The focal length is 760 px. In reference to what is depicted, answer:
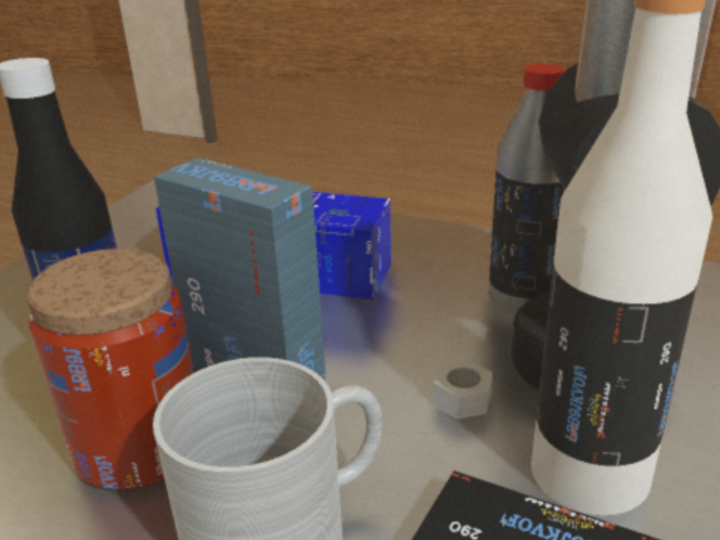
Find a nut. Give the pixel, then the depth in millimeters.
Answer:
(463,399), 519 millimeters

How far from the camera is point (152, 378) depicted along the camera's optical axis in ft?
1.466

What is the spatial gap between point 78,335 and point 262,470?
14.3 centimetres

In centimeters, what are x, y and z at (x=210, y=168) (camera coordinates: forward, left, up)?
(47.8, 9.2, 6.2)

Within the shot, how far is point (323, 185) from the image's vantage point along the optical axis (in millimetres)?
2523

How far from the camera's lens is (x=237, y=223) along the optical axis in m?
0.445

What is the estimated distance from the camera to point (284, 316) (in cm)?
46.0

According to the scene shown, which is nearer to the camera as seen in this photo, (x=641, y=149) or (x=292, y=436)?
(x=641, y=149)

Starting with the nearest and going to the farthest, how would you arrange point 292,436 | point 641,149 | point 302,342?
point 641,149, point 292,436, point 302,342

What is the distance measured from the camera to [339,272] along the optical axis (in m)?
0.668

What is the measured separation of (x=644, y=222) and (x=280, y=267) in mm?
204

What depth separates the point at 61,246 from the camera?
518mm

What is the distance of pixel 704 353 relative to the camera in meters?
0.583

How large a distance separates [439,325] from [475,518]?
0.234 meters

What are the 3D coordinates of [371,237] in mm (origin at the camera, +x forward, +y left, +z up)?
(642, -10, 28)

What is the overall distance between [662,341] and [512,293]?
0.257m

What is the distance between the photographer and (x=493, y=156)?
8.890ft

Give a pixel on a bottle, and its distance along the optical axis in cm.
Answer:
(627, 265), 36.3 cm

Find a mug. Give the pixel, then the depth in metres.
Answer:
[262, 508], 0.363 metres
